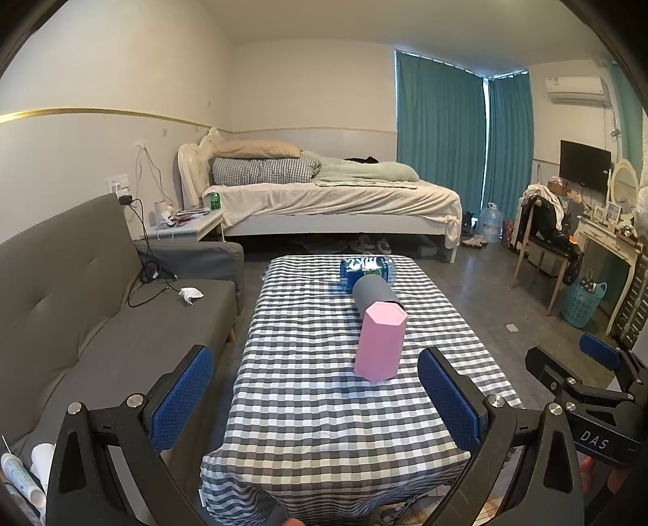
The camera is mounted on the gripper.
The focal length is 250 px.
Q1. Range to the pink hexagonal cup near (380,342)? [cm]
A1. 28.6

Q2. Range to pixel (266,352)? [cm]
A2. 36.2

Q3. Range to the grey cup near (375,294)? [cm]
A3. 39.0

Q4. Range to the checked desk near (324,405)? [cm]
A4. 27.8

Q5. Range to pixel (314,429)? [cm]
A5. 24.7

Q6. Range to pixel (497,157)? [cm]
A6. 266.0

